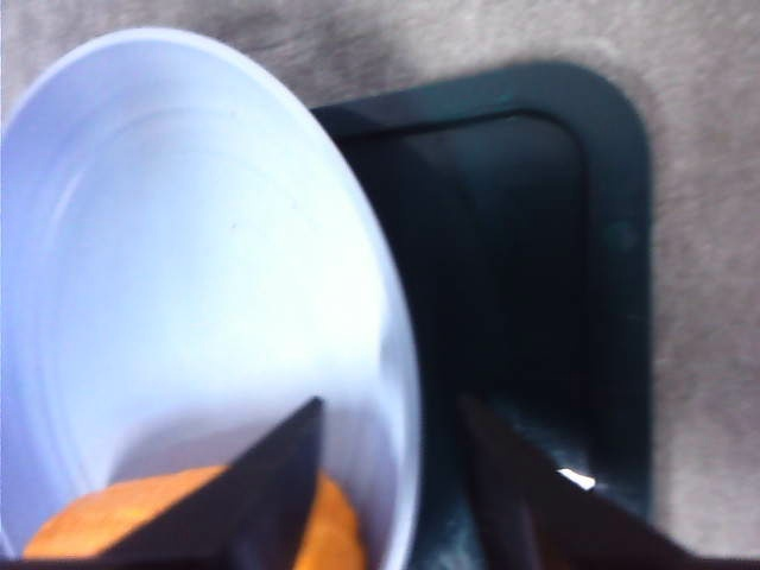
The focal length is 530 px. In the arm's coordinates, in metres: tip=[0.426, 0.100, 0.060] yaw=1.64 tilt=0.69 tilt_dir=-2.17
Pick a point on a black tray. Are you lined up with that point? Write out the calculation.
Black tray: pixel (505, 178)
Going straight down, the gripper lands at: (409, 407)
Error right in the image ≈ 0.019 m
Error up in the image ≈ 0.056 m
Image right, in the arm's axes = (cos(yaw), sin(yaw)) = (cos(1.64), sin(1.64)) = (-0.069, 0.998)
Image up, in the arm's axes = (-sin(yaw), cos(yaw)) = (-0.998, -0.069)
Move = error right × image right + error up × image up = 0.019 × (-0.069, 0.998) + 0.056 × (-0.998, -0.069) = (-0.057, 0.015) m
New position = tip + move = (0.426, 0.100) + (-0.057, 0.015) = (0.369, 0.115) m
Distance to move = √((-0.057)² + 0.015²) = 0.059 m
Lined up (within 0.02 m)? 0.059 ≥ 0.02, so no
